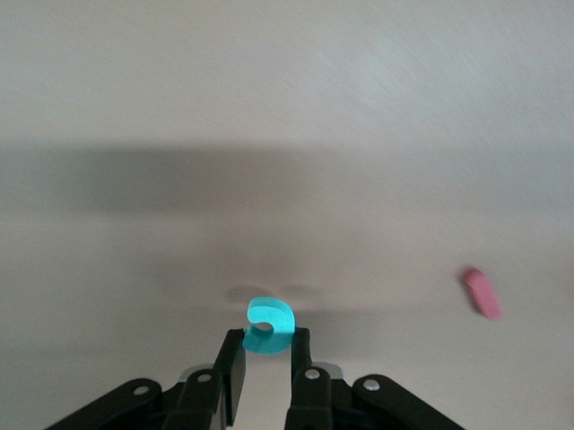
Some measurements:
**So how far away from us is the point at [329, 321] in this picture? Give it in cm. Digits only.**
17.6

**What is the true 3D distance from the point at [408, 167] to the point at [54, 405]? Give it in cm. Digits only.**
21.7

**What's the straight distance from the point at [329, 321] over to the point at [482, 191]? Give it in cm. Digits only.**
9.6

**What is the true 3D distance from the point at [203, 19] to the point at [114, 39]? Give it in cm. Digits only.**
3.6

**Tell me the distance from the viewpoint to the point at [241, 151]. Give it in cm. Digits only.**
15.1

